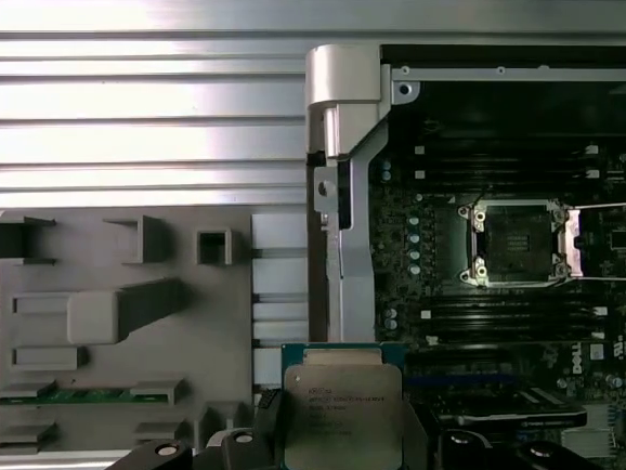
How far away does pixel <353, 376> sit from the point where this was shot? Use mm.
155 mm
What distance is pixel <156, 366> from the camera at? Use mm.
371 mm
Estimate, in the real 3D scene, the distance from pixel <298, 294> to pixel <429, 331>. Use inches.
4.6 in
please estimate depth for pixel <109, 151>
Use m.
0.384 m
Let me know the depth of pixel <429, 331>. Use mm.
354 mm
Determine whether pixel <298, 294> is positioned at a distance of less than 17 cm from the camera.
Nope
